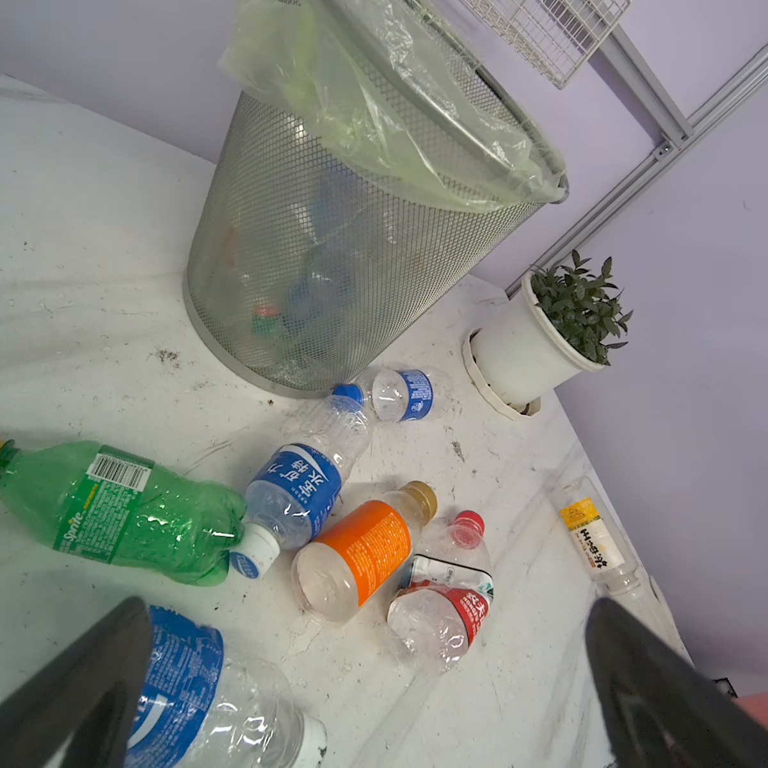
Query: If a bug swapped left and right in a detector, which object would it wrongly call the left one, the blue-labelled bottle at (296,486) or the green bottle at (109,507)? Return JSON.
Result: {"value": "the blue-labelled bottle"}
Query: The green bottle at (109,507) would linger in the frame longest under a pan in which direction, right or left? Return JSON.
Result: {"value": "left"}
